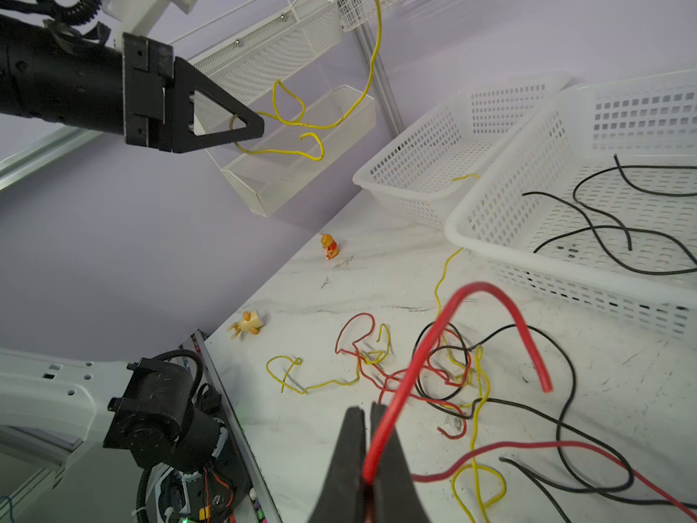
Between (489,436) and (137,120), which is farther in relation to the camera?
(489,436)

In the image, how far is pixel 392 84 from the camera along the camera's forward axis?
0.783 meters

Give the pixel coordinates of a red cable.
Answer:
(433, 335)

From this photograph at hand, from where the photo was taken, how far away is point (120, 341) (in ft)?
2.022

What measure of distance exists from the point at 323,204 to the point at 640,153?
0.626 meters

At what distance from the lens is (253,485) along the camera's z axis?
0.364 metres

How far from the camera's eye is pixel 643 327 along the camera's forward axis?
0.266 m

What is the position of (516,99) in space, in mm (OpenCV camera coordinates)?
(331, -298, 549)

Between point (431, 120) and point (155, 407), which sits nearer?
point (155, 407)

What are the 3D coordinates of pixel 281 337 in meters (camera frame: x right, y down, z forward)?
(-0.116, 0.123, 0.527)

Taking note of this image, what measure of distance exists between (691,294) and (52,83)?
0.432m

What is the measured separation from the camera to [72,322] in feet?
1.857

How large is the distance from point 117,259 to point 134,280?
0.046m

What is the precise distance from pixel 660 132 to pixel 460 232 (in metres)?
0.318

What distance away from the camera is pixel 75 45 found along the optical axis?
198mm

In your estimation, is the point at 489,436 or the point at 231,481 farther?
the point at 231,481

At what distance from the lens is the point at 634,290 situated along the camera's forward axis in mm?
196

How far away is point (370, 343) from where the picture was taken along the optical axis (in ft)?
1.374
